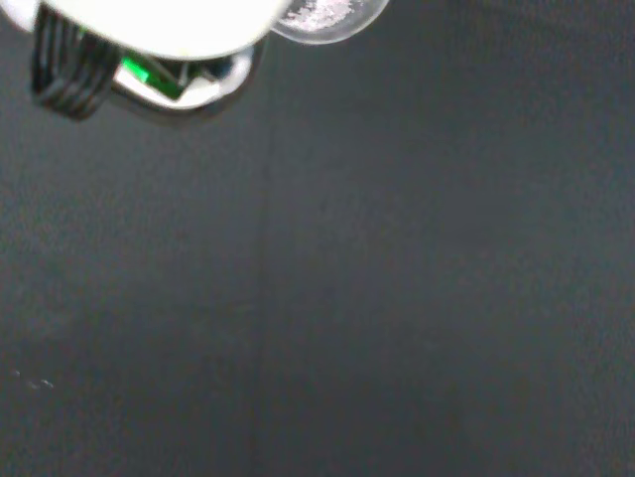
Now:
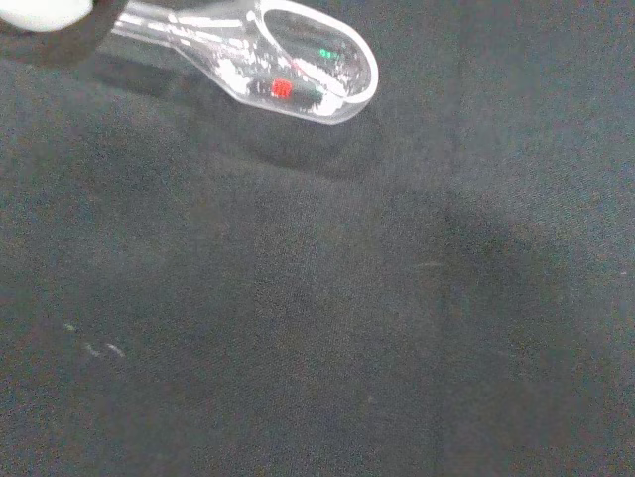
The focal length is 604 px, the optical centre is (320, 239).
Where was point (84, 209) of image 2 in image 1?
[17, 294]
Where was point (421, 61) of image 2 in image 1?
[245, 165]
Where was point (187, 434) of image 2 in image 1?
[99, 431]
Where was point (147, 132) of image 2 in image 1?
[55, 235]
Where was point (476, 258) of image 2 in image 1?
[283, 299]
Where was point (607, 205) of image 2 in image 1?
[369, 254]
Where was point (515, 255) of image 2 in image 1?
[308, 294]
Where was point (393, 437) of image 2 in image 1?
[230, 417]
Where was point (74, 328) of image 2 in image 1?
[19, 373]
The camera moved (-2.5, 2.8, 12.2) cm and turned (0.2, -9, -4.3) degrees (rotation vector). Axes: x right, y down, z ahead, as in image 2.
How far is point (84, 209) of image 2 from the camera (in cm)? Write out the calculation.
Same point in image 1: (17, 294)
Lens distortion: small
With the camera's turn undone = (17, 294) rotated by (-0.2, 9, 4.3) degrees = (125, 275)
Parallax in y = 275 − 209 = 66 px
Pixels from centre = 275 − 239 = 36 px
Depth = (focal length × move down − pixels from centre × move ahead) / parallax = (604 × 2.8 − 36 × 12.2) / 66 = (1691.2 − 439.2) / 66 = 1252 / 66 = 19.0 cm
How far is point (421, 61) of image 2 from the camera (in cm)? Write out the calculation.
Same point in image 1: (245, 165)
Lens distortion: small
With the camera's turn undone = (245, 165) rotated by (-0.2, 9, 4.3) degrees = (346, 166)
Parallax in y = 166 − 61 = 105 px
Pixels from centre = 166 − 239 = -73 px
Depth = (focal length × move down − pixels from centre × move ahead) / parallax = (604 × 2.8 − (-73) × 12.2) / 105 = (1691.2 − (-890.6)) / 105 = 2581.8 / 105 = 24.6 cm
